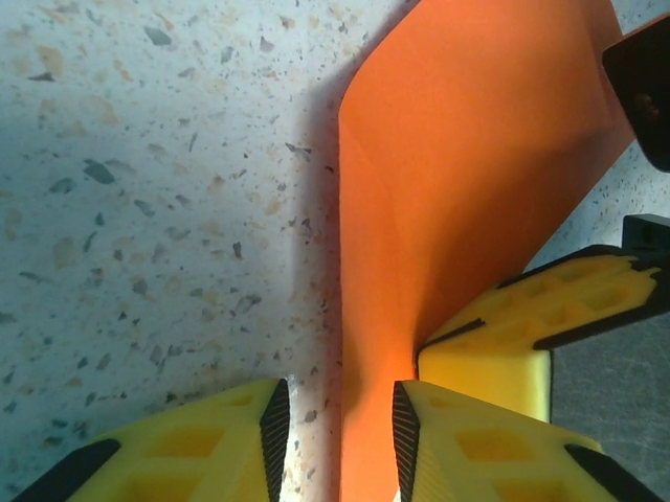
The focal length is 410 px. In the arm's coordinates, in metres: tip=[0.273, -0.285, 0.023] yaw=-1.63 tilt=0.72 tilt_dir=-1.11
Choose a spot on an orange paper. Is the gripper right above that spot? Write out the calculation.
Orange paper: pixel (483, 120)
Spot straight below the gripper: (311, 380)
Offset right in the image ≈ 0.059 m
Offset up in the image ≈ 0.070 m
Image right, in the arm's axes = (cos(yaw), sin(yaw)) = (cos(-1.63), sin(-1.63)) = (-0.059, -0.998)
Image up, in the arm's axes = (-sin(yaw), cos(yaw)) = (0.998, -0.059)
Move = offset right · image right + offset up · image up = 0.059 · (-0.059, -0.998) + 0.070 · (0.998, -0.059) = (0.066, -0.063) m
New position = tip + move = (0.273, -0.285) + (0.066, -0.063) = (0.339, -0.348) m
Distance to move = √(0.066² + (-0.063)²) = 0.091 m
Lined up (within 0.02 m)? 0.091 ≥ 0.02, so no
